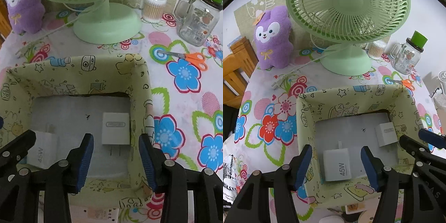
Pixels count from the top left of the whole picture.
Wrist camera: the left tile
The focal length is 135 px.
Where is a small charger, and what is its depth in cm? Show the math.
Location: (116, 128)
Edges: (115, 144), (116, 112)
Size in pixels = √((116 − 115)² + (144 − 112)²) = 32 px
True size ≈ 4.5 cm
Depth = focal length × true size ÷ size in pixels = 135 × 4.5 ÷ 32 = 19.0 cm
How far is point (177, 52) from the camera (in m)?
0.273
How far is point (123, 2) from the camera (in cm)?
32.5
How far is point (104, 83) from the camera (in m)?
0.184
